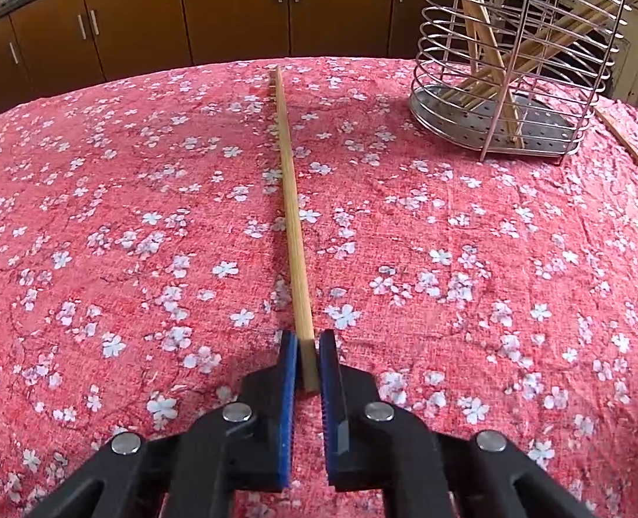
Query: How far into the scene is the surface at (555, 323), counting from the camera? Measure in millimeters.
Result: It's roughly 132 millimeters from the lens.
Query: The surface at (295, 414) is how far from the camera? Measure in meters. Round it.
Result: 0.11 meters, roughly.
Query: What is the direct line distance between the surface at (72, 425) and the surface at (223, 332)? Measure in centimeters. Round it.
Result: Looks like 7 centimeters.
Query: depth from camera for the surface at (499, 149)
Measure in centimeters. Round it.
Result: Looks like 20 centimeters.
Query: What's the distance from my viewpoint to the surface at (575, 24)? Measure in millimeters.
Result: I'd estimate 148 millimeters.
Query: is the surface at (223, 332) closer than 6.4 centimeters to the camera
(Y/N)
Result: N
